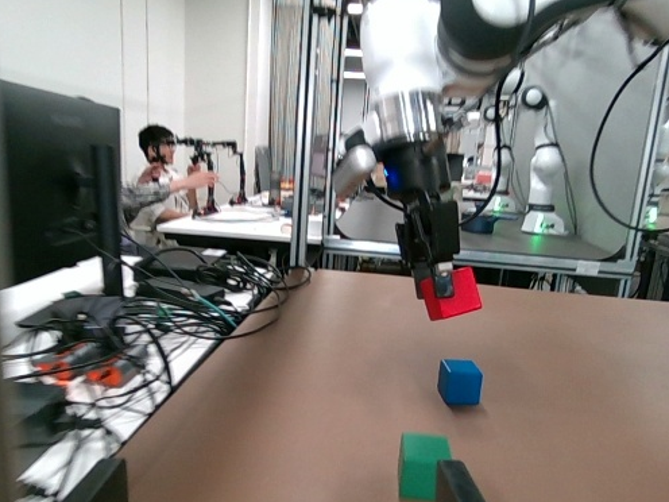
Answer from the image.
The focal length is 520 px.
to get centred horizontally in the frame, the blue block located at (460, 378) needs to go left.
Seen from the camera, the offset of the blue block located at (460, 378) from the green block located at (421, 452) is 10 cm right, 4 cm up and 20 cm forward.
